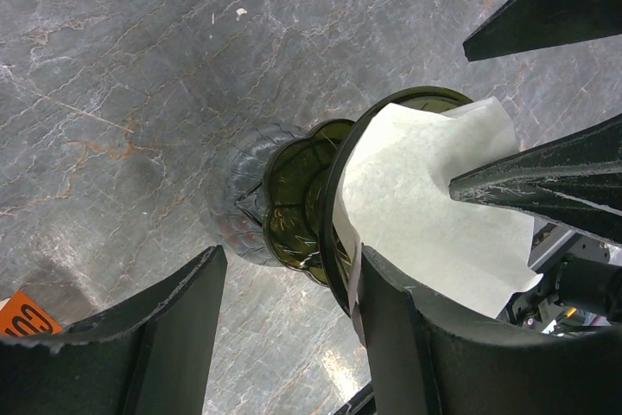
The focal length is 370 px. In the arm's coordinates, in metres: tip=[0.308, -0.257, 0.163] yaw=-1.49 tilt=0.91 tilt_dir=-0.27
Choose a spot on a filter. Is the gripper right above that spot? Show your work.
Filter: pixel (432, 199)
Where the gripper would land: (210, 224)
Error right in the image ≈ 0.067 m
Error up in the image ≈ 0.023 m
Image right, in the arm's axes = (cos(yaw), sin(yaw)) = (cos(-1.49), sin(-1.49)) = (0.081, -0.997)
Image up, in the arm's axes = (-sin(yaw), cos(yaw)) = (0.997, 0.081)
Move = error right * image right + error up * image up = 0.067 * (0.081, -0.997) + 0.023 * (0.997, 0.081) = (0.028, -0.065) m
Target = tip + move = (0.308, -0.257) + (0.028, -0.065) = (0.336, -0.322) m
Length of the move = sqrt(0.028^2 + (-0.065)^2) = 0.071 m
Lined up (within 0.02 m)? 0.071 >= 0.02, so no
